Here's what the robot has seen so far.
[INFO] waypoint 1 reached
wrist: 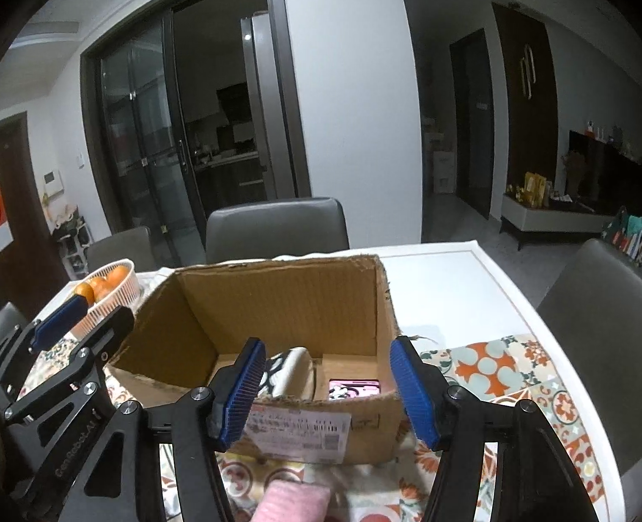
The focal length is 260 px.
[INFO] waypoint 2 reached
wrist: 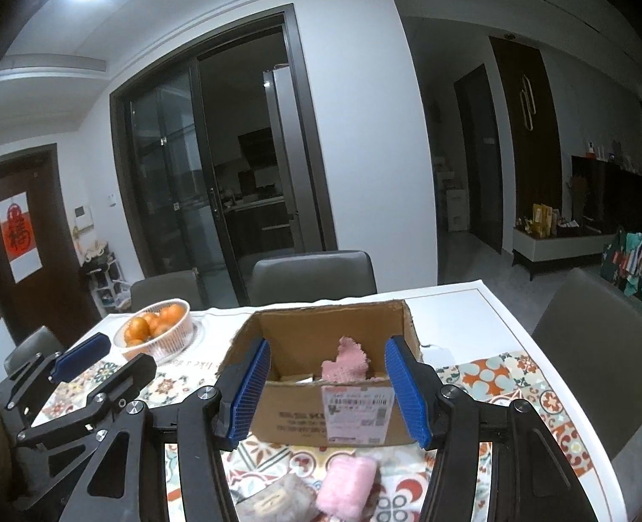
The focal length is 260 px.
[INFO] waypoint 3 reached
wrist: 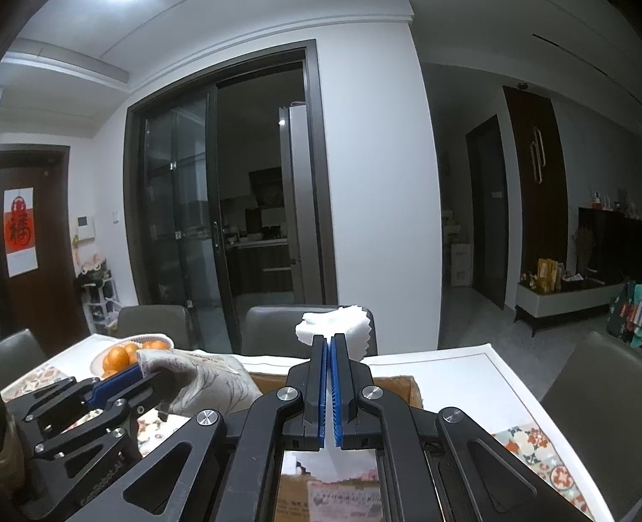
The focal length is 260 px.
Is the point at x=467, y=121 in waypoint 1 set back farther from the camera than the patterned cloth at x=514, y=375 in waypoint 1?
Yes
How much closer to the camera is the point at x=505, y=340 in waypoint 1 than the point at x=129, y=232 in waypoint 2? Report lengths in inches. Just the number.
52.8
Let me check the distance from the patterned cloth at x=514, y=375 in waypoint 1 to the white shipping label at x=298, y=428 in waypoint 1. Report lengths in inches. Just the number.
10.9
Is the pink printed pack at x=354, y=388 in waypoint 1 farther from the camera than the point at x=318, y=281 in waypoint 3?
No
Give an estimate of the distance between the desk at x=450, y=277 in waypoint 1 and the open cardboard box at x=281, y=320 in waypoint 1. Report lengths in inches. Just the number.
12.6
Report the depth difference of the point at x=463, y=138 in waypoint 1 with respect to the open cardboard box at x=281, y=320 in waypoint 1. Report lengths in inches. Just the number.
91.5
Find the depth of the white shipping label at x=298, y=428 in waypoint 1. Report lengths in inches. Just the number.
5.5
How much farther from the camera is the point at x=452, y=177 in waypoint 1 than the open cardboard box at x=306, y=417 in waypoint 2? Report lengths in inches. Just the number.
106.5
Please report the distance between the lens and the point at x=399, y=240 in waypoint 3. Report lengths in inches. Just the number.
52.0
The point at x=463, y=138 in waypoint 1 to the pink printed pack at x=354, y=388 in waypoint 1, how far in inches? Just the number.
131.6
